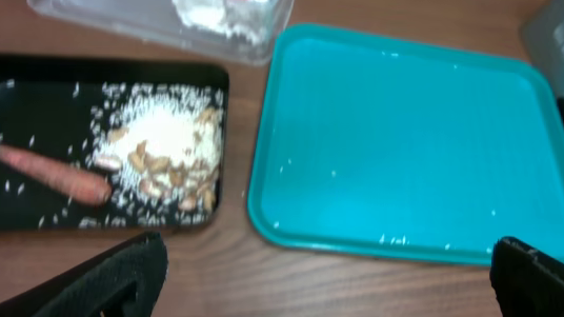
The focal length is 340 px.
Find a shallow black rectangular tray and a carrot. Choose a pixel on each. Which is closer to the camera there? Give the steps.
Shallow black rectangular tray: pixel (38, 111), depth ~ 36.9 cm
Carrot: pixel (80, 184), depth ~ 31.4 cm
Comparison: 31.4 < 36.9
Closer to the camera: carrot
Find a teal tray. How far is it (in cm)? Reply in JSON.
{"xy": [415, 165], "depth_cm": 41.9}
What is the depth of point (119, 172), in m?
0.354
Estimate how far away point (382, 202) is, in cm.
38.9
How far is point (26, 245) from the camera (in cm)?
31.1
